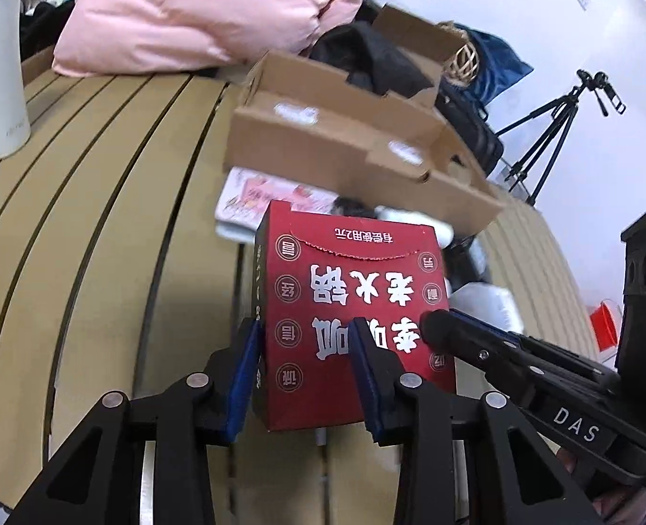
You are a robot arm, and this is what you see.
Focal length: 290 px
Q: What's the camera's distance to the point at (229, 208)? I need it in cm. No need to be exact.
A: 21 cm
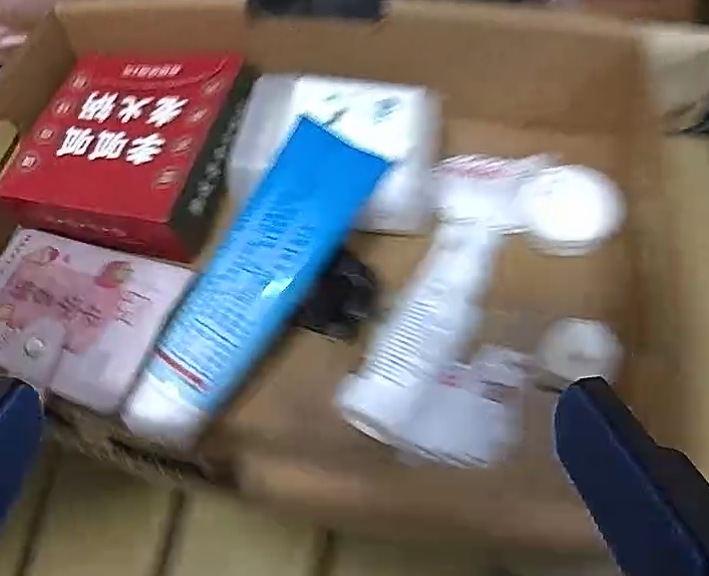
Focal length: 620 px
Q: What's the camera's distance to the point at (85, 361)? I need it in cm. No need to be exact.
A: 23 cm
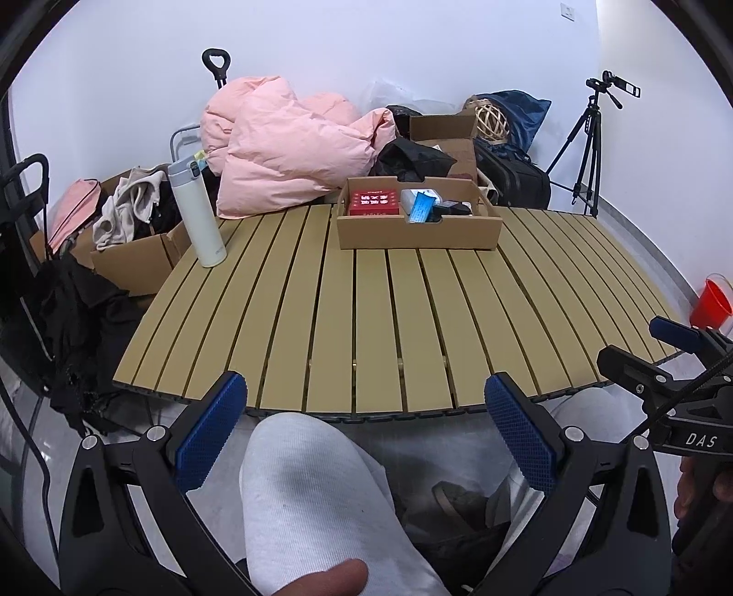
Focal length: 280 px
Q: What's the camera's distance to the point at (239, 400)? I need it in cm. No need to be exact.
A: 10 cm
